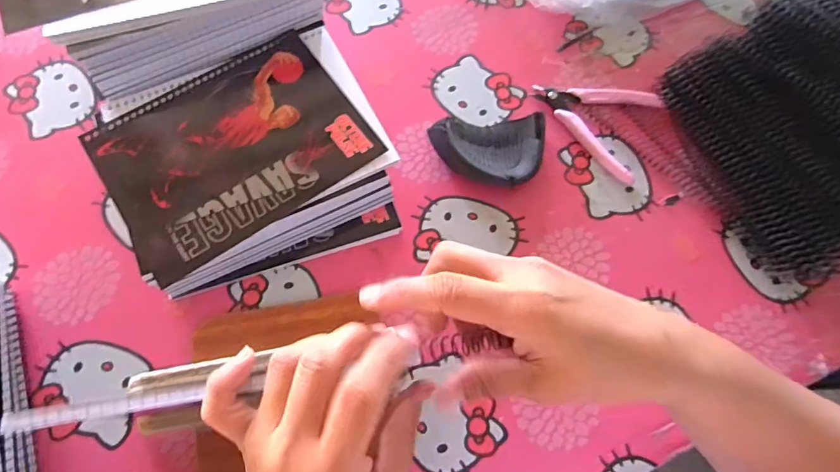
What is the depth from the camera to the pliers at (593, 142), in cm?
46.6
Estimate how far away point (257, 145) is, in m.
0.385
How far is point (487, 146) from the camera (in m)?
0.432
